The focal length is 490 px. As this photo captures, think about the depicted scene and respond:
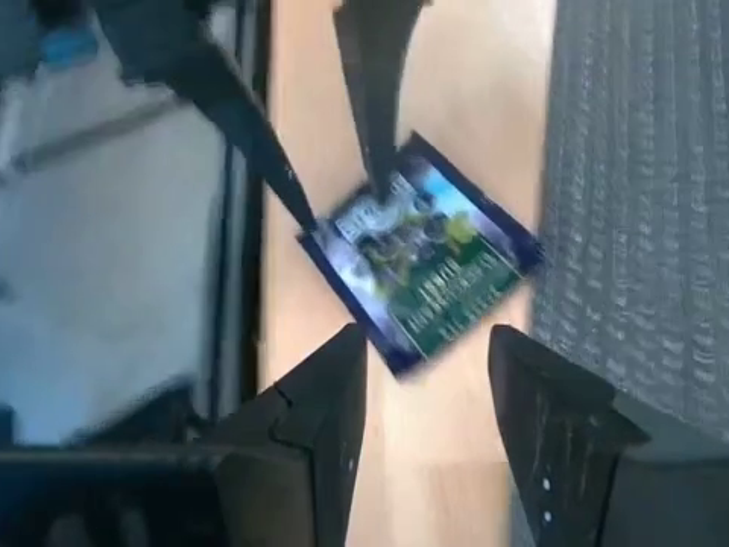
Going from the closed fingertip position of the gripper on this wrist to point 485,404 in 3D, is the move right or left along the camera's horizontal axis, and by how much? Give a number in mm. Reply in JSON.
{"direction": "right", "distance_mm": 23}

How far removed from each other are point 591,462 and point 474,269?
112mm

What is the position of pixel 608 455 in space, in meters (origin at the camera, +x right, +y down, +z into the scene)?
(0.029, 0.021, 0.057)

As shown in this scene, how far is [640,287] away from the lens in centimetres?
14.6

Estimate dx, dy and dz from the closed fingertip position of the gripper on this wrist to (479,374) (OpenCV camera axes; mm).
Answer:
(22, 14, 48)

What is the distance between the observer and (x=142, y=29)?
133 mm

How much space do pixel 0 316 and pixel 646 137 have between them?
5.834ft

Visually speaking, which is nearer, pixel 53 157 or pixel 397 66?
pixel 397 66

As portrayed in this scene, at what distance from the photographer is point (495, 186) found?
0.179 m

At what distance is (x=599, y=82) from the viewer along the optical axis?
178 millimetres

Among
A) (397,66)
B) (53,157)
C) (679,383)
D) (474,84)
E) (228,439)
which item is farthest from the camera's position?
(53,157)

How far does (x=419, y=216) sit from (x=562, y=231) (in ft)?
0.169

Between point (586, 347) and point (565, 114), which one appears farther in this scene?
point (565, 114)

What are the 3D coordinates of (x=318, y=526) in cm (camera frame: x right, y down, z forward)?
(-0.6, 3.4, 6.6)

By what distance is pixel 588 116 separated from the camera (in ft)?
0.571

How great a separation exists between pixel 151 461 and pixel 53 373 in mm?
1516

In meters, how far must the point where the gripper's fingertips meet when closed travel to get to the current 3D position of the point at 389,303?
0.071

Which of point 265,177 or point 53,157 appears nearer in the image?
point 265,177

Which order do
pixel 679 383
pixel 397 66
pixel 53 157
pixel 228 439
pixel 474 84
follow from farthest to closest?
pixel 53 157 > pixel 474 84 > pixel 397 66 > pixel 679 383 > pixel 228 439

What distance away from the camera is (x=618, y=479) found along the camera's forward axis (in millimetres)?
55

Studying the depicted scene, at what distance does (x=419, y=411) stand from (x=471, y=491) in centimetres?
2.9

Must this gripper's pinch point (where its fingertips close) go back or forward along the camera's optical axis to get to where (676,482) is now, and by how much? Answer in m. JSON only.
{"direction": "back", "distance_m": 0.064}

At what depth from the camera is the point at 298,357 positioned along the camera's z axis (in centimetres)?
18.7

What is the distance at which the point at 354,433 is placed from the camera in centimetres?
8.6

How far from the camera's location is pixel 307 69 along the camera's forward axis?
24.6 cm

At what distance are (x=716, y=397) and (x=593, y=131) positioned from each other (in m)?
0.095

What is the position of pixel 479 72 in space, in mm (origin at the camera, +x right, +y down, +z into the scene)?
(47, -83, 201)
